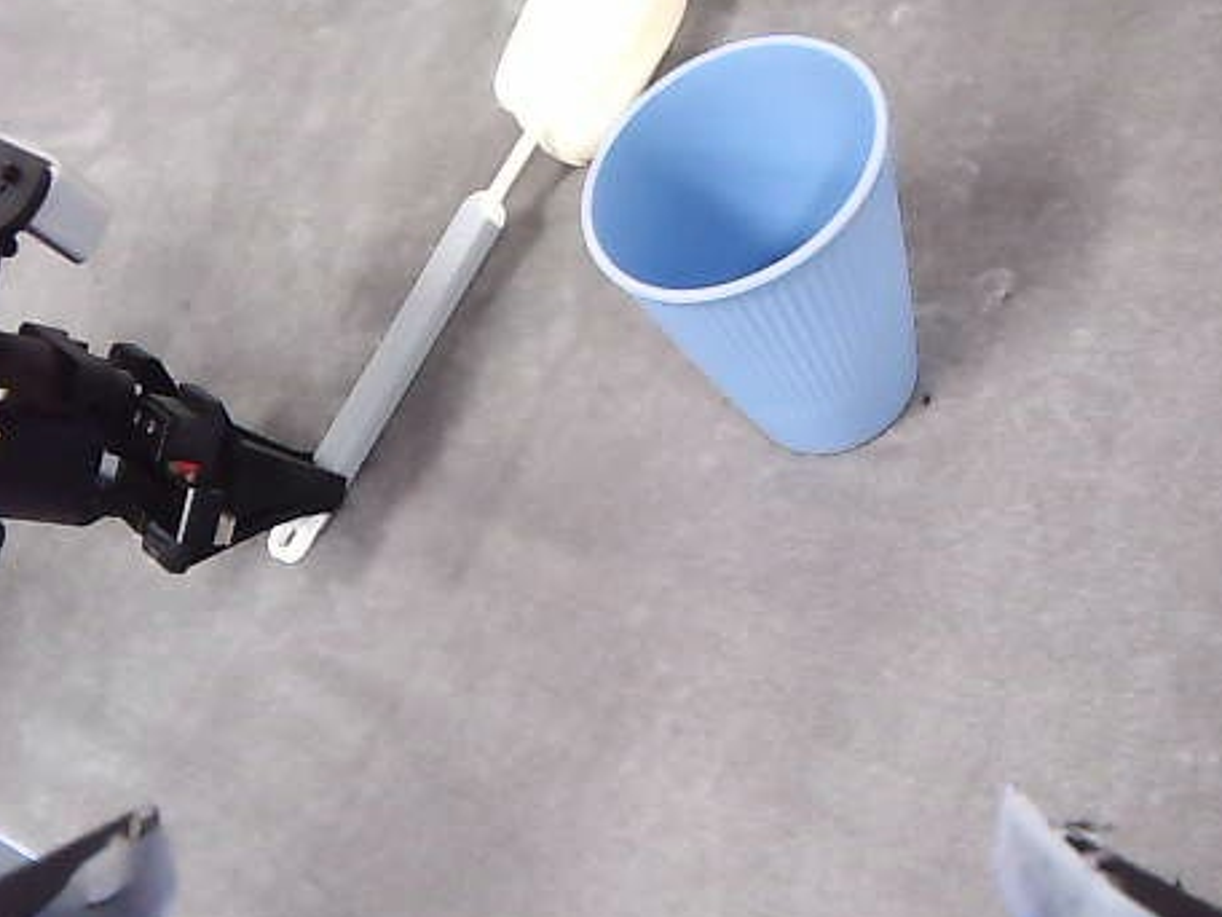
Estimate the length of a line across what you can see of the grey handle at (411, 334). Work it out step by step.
Actual span ≈ 12.8 cm
Edges: (330, 471), (492, 199)
Span in pixels = sqrt((492 - 330)^2 + (471 - 199)^2) = 317 px
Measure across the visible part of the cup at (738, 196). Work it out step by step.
Actual span ≈ 11.4 cm
Edges: (719, 49), (772, 439)
Span in pixels = sqrt((772 - 719)^2 + (439 - 49)^2) = 394 px
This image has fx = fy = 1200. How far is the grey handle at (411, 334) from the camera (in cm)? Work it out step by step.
Distance from the camera = focal length * actual span / span in pixels = 1200 * 12.8 / 317 = 48.5 cm
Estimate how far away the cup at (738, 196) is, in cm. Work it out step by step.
Distance from the camera = focal length * actual span / span in pixels = 1200 * 11.4 / 394 = 34.7 cm
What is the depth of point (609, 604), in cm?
41.0
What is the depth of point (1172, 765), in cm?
31.6
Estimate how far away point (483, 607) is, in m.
0.432
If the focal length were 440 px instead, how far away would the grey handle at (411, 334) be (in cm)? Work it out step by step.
Distance from the camera = focal length * actual span / span in pixels = 440 * 12.8 / 317 = 17.8 cm
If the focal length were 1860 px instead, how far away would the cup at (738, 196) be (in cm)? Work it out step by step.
Distance from the camera = focal length * actual span / span in pixels = 1860 * 11.4 / 394 = 53.8 cm
